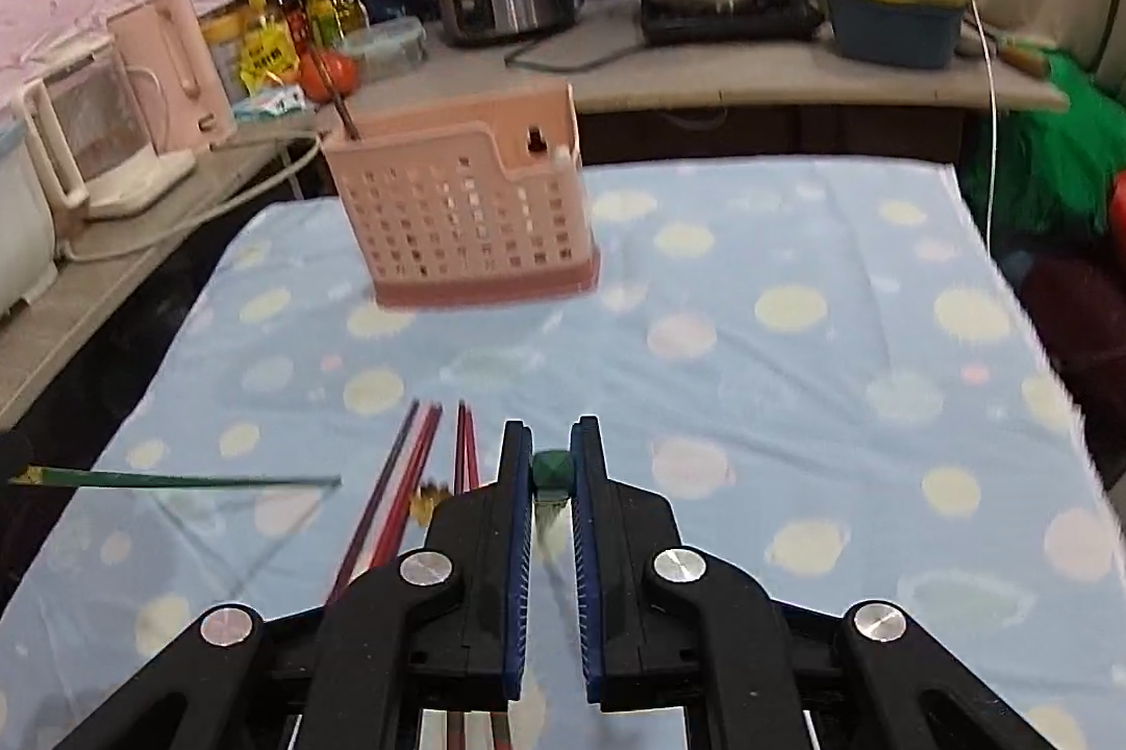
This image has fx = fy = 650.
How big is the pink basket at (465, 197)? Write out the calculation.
Actual size ≈ 16.0 cm
Edge pixels: (444, 101), (477, 303)
Size in pixels = √((477 - 444)² + (303 - 101)²) = 205 px
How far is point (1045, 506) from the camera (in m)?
0.256
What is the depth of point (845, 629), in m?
0.062
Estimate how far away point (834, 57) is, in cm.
80.8
